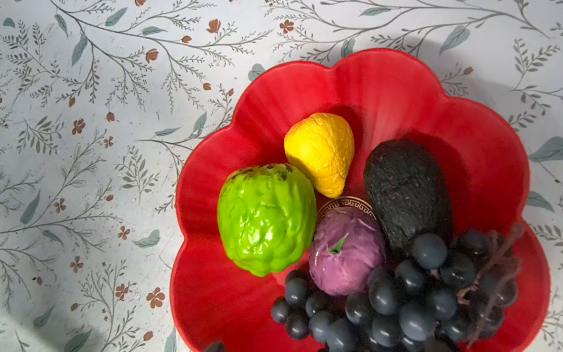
Estimate the distance between the camera and the surface at 144,54.
Answer: 0.373 m.
How much farther from the viewer is the surface at 89,160 than the surface at 491,77?
Answer: 0.118 m.
Which is farther out, the surface at 232,130 or the surface at 3,127?
Answer: The surface at 3,127.
Tell me how far it is between the surface at 232,130 and the surface at 94,95.
Answer: 0.209 m.
I'm checking: the surface at 173,11 further than 0.5 m from the camera? Return a boolean.
Answer: False
Let me know the depth of the surface at 94,95.
Answer: 0.382 m.
